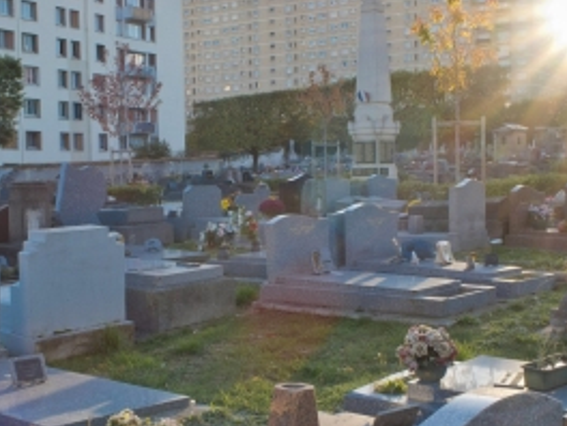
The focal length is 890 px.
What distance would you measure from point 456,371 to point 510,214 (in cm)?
1141

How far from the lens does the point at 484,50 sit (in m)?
29.3

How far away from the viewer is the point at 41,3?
188 feet

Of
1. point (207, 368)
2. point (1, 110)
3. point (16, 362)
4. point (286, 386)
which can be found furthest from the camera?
point (1, 110)

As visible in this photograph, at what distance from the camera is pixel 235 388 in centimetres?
805

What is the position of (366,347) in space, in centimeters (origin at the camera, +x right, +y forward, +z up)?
(89, 964, -145)

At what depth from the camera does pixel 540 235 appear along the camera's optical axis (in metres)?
17.2

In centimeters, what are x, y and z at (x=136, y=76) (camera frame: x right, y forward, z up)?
(-896, 5441, 825)

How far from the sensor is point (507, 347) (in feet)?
31.0

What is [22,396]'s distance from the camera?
715cm

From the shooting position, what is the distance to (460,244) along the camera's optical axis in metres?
16.6

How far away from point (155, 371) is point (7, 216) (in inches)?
330

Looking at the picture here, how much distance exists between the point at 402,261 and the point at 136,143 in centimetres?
5103

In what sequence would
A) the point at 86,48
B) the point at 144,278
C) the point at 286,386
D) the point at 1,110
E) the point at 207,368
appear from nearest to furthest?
the point at 286,386 → the point at 207,368 → the point at 144,278 → the point at 1,110 → the point at 86,48

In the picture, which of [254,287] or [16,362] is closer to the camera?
[16,362]

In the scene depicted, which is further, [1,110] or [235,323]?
[1,110]

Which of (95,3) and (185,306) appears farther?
(95,3)

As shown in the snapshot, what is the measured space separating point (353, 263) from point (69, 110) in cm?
4813

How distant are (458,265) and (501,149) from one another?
33.7 metres

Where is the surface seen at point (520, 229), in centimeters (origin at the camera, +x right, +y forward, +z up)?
(467, 1792, -33)

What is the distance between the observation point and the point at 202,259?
14753 millimetres

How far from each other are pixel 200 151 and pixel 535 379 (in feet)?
191

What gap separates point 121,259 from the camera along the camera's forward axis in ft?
33.5
